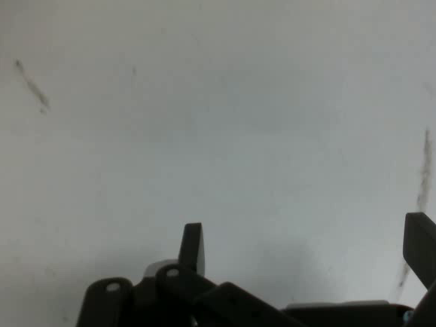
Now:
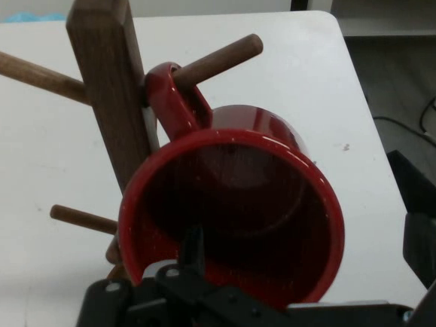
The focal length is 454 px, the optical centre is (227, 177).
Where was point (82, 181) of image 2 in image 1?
out of view
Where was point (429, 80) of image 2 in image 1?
out of view
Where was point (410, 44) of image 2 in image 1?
out of view
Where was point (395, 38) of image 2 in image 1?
out of view
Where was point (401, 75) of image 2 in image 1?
out of view
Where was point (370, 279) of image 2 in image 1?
out of view
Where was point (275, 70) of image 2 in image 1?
out of view
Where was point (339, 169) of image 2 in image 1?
out of view
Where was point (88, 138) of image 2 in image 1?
out of view
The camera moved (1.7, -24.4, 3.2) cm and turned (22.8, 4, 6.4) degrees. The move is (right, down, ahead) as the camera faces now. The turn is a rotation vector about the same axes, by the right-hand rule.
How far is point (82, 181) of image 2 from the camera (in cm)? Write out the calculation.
Same point in image 1: out of view, so can't triangulate
Estimated depth ≈ 51.8 cm
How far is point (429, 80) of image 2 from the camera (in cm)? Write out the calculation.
Same point in image 1: out of view, so can't triangulate
Estimated depth ≈ 148.4 cm
